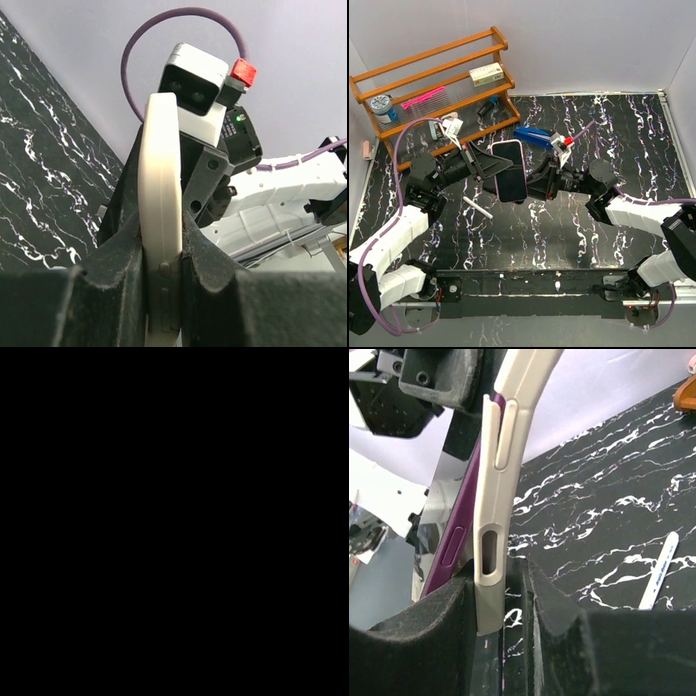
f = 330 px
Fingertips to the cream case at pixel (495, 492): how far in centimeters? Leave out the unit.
6.1

